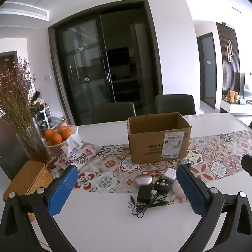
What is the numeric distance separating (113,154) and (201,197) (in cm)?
53.4

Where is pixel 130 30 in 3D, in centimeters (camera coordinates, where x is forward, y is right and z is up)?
(141.7, 5.9, 148.1)

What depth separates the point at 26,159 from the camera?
17.47 inches

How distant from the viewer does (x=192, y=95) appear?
1562 mm

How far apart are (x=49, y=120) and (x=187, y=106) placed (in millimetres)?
2044

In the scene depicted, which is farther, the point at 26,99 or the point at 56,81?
the point at 56,81

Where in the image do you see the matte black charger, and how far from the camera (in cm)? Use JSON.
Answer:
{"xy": [144, 194], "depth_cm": 32.5}

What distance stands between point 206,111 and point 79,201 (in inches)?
127.77

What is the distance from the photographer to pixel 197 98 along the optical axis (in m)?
1.58

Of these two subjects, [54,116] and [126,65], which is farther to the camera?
[126,65]

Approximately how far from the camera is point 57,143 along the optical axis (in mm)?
582

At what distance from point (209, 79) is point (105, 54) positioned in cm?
334.1

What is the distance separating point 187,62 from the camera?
4.401ft

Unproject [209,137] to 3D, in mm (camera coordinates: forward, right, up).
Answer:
(552, 469, -58)

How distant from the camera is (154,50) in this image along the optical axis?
1.36 meters

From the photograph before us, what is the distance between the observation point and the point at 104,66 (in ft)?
5.16

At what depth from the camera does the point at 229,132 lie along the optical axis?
539mm

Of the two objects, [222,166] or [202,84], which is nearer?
[222,166]
